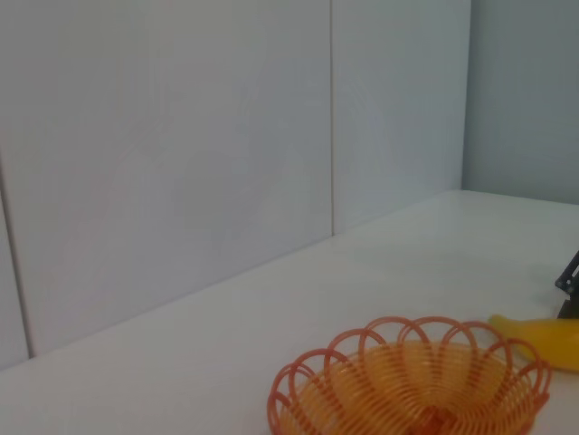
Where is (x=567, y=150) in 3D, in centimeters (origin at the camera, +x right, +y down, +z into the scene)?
(40.6, -9.9, 79.6)

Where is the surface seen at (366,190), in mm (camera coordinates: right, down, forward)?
(109, -39, 717)

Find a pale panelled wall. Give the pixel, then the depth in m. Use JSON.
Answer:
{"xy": [225, 135], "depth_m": 0.519}

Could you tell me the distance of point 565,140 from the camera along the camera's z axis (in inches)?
31.28

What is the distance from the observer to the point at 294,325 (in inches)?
18.08

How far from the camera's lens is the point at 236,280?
0.558 metres

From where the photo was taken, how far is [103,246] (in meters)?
0.446

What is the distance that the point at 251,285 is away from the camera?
545 millimetres

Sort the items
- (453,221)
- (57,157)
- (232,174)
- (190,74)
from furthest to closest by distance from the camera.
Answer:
(453,221) → (232,174) → (190,74) → (57,157)

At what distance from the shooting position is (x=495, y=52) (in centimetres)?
83.2

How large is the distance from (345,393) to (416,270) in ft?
0.884

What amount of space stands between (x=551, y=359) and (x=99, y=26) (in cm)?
39.4

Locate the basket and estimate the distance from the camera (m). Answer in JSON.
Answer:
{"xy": [406, 385], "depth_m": 0.342}

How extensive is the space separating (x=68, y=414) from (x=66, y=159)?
0.586 feet

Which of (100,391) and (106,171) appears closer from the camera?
(100,391)

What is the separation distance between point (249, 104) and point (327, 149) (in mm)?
137

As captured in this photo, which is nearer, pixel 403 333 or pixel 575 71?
pixel 403 333

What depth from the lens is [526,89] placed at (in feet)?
2.673

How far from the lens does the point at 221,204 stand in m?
0.532
